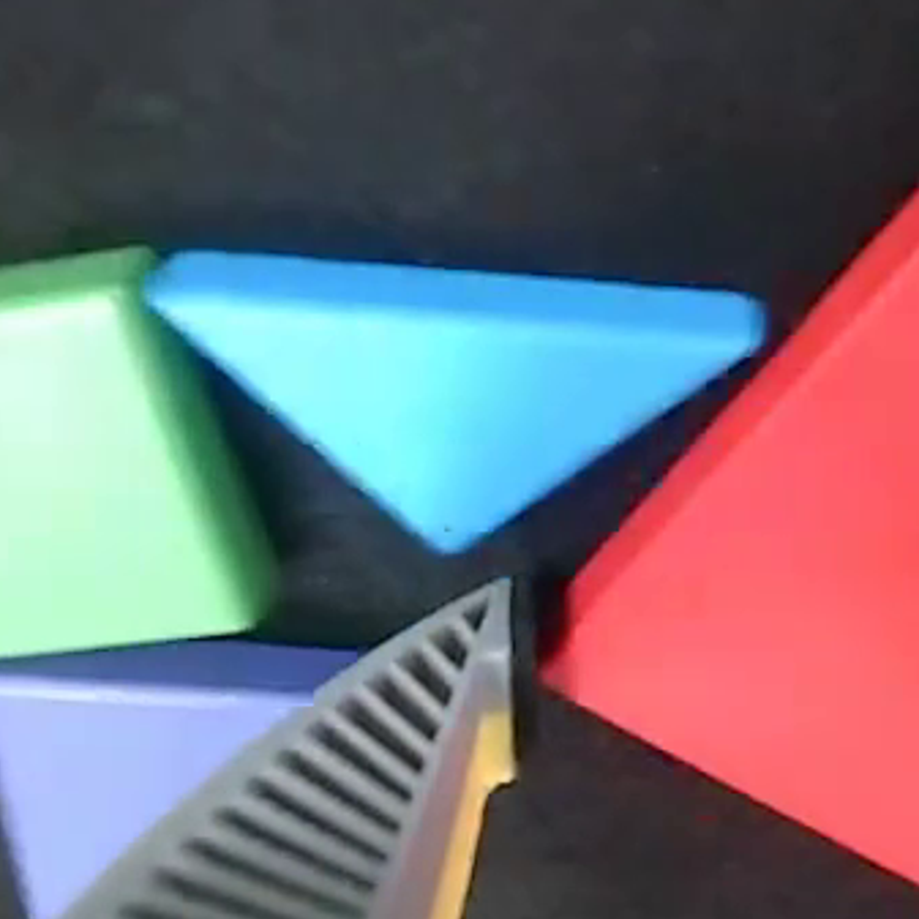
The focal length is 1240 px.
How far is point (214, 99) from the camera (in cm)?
10.3
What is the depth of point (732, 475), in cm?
11.4
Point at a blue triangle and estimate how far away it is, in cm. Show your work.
Location: (456, 377)
Edge pixels: (437, 552), (459, 272)
Size in the image = sqrt((459 - 437)^2 + (552 - 272)^2) = 281 px
Physical size ≈ 2.7 cm
Depth = focal length * physical size / size in the image = 1240 * 2.7 / 281 = 11.9 cm
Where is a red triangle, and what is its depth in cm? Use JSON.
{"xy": [893, 527], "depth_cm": 11.7}
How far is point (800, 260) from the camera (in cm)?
11.0
